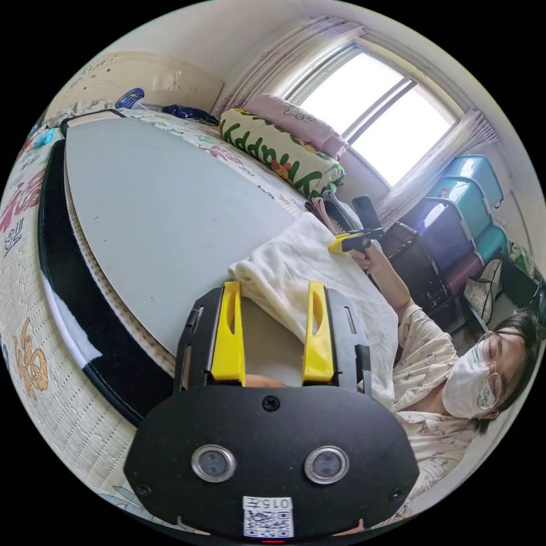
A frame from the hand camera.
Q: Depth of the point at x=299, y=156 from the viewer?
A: 53.2 inches
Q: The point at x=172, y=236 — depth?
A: 11.6 inches
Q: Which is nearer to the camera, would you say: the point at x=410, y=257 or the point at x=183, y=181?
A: the point at x=183, y=181
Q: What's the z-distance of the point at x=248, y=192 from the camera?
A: 26.3 inches
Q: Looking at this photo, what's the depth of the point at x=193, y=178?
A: 18.9 inches
